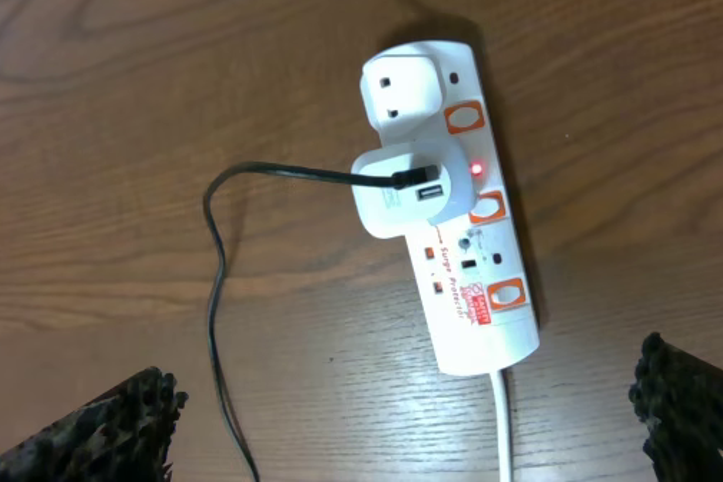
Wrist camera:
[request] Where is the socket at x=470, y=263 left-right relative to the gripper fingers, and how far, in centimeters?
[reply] right 5 cm
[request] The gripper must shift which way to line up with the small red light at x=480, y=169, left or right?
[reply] right
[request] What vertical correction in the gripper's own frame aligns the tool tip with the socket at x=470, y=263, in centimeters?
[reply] down 7 cm
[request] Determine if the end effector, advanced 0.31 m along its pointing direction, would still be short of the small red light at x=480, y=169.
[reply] no
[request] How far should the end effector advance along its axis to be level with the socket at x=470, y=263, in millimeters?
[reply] 174 mm
